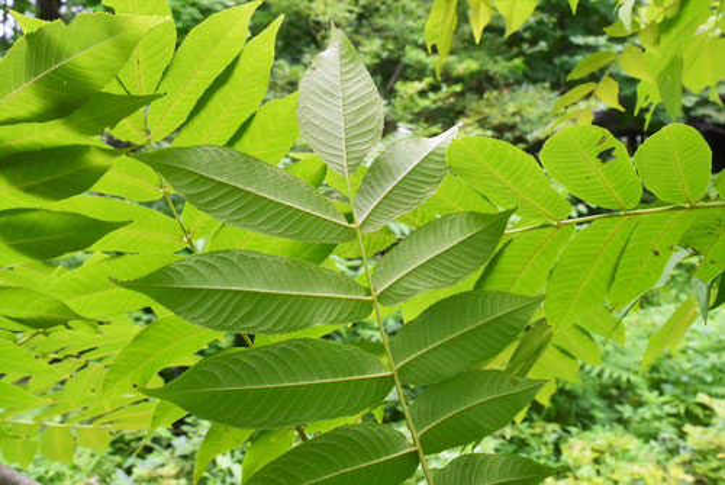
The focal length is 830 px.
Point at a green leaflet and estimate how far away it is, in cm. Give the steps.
Location: (255, 292)
Opposite edges: (119, 283), (369, 301)
Size in the image = sqrt((369 - 119)^2 + (301 - 283)^2) = 251 px
True size: about 10.5 cm
Depth = focal length * true size / size in the image = 830 * 10.5 / 251 = 34.7 cm
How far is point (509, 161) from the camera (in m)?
0.442
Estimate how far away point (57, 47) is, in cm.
34.7
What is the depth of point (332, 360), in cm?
35.5
